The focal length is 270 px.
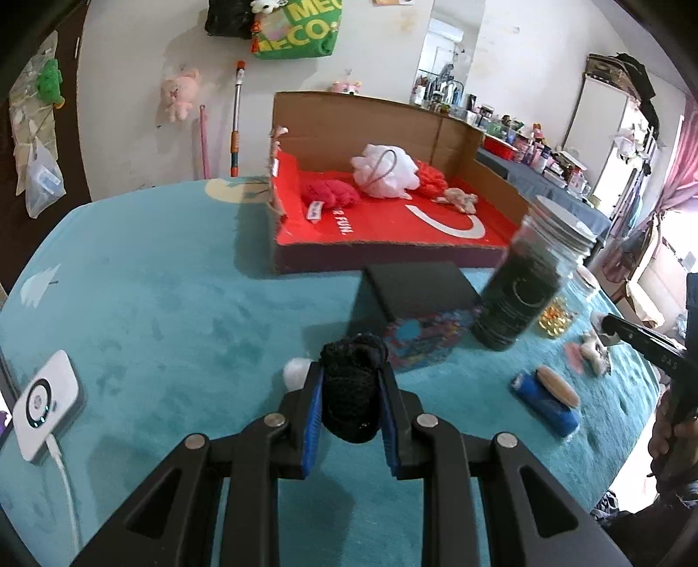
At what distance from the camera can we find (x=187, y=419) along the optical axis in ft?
0.427

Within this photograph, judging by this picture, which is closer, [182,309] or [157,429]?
[157,429]

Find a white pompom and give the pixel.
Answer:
(295,373)

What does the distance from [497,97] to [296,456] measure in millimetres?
1793

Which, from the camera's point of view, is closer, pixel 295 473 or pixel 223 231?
pixel 295 473

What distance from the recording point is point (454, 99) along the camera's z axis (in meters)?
1.039

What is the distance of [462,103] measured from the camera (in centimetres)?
105.6

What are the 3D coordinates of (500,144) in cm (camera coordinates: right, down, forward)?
(67.1, -70.5, 89.7)

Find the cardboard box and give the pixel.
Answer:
(384, 257)

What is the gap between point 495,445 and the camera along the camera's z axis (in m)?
0.064

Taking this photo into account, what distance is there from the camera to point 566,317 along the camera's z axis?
0.697 ft

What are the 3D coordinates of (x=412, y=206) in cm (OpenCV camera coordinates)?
(9.1, -13.9, 36.3)

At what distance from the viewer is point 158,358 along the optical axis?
15.2cm

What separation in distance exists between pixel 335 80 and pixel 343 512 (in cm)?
137.9

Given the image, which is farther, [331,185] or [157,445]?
[331,185]

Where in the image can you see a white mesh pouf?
(384, 170)

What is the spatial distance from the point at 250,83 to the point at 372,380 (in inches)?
51.23

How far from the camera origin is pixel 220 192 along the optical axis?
32.7cm

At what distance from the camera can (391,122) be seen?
1.200 ft

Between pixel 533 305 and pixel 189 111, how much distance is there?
138.2cm

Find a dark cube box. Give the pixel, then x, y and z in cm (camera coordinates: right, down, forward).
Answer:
(419, 305), at (3.6, 0.2, 13.5)
